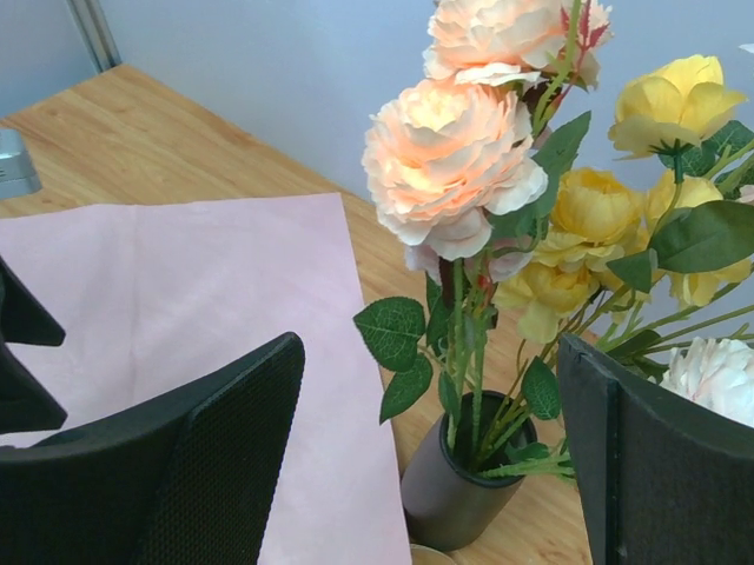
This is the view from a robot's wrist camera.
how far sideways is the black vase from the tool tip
Right by 0.8 cm
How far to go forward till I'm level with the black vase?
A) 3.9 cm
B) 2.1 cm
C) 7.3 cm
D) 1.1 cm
A
